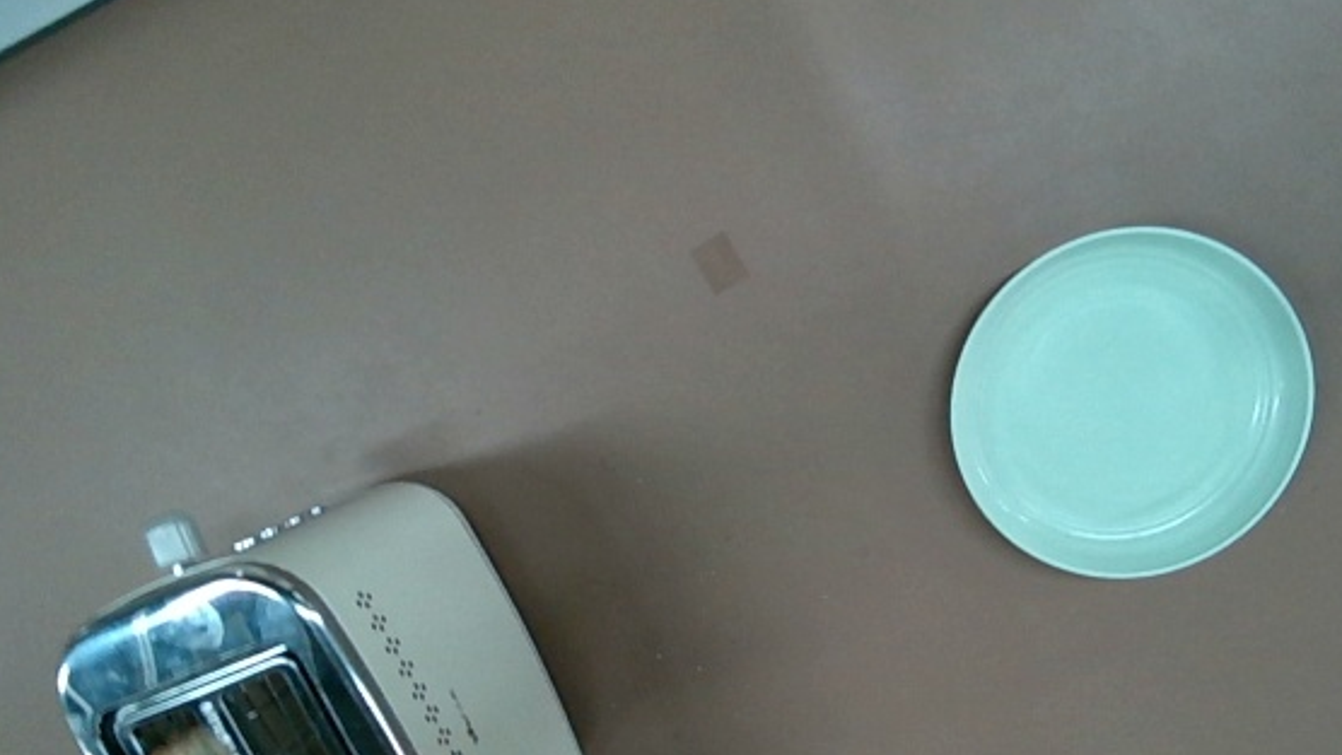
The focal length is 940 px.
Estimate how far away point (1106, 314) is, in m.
0.527
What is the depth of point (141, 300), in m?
0.585
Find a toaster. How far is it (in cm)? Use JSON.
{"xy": [356, 657], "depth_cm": 42.9}
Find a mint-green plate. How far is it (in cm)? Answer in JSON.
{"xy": [1133, 379], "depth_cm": 53.4}
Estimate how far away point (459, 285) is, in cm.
56.5
